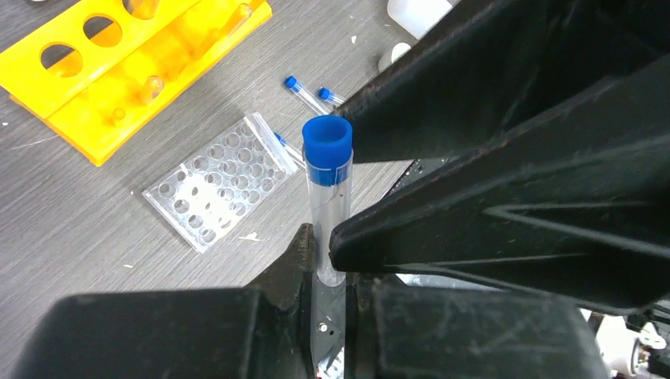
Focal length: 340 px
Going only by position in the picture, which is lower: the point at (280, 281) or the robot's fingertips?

The point at (280, 281).

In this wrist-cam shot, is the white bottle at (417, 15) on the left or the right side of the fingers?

Right.

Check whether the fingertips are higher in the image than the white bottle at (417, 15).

No.

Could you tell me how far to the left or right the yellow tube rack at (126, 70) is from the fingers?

Left by 179 mm.

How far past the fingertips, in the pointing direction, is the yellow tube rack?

188 mm.

